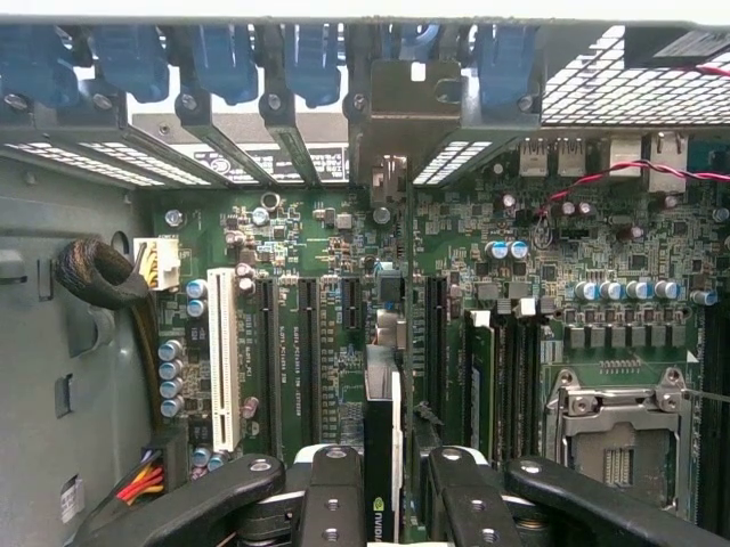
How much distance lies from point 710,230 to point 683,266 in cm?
2.2

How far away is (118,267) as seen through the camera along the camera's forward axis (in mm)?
176

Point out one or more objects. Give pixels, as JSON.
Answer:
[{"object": "gpu", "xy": [382, 445]}]

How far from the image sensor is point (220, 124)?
0.12 metres

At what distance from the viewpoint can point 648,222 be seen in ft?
0.73

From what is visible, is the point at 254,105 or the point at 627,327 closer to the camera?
the point at 254,105

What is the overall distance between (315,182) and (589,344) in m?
0.15

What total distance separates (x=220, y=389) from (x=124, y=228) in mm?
85

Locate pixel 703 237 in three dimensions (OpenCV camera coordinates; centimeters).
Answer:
(17.1, -2.1, 22.3)

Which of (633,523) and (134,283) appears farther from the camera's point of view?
(134,283)

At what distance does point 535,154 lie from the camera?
0.20 m

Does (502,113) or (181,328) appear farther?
(181,328)

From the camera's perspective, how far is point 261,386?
0.724ft

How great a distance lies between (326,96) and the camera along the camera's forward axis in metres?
0.10

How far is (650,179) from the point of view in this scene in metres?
0.19

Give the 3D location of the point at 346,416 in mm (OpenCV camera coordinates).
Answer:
(-9, 69, 224)

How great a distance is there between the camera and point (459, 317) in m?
0.22

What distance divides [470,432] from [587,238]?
4.43 inches
